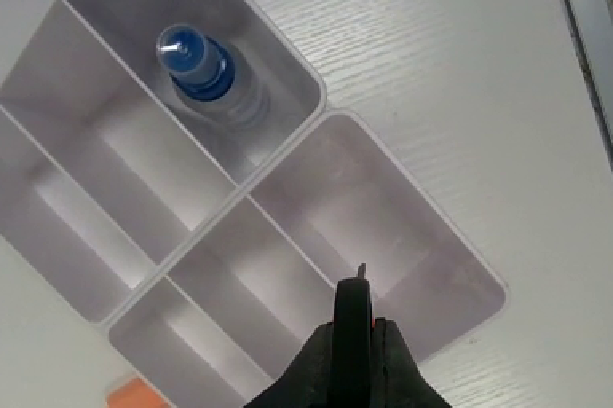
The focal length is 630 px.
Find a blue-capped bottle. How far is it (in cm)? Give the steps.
Position in the image: (216, 85)
Endpoints: (179, 98), (242, 54)
Span in pixels = √((242 − 179)² + (98 − 54)²) = 77 px
Physical span ≈ 3.1 cm
Distance = focal length × physical span ÷ span in pixels = 630 × 3.1 ÷ 77 = 25.4 cm
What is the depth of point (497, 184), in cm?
36.4
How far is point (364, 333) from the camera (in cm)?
12.3
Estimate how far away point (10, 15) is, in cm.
32.9
